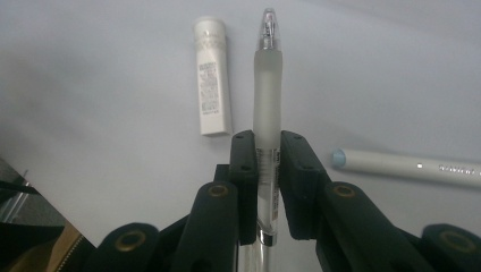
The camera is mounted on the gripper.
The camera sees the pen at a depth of 0.080 meters.
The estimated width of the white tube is 0.023 meters.
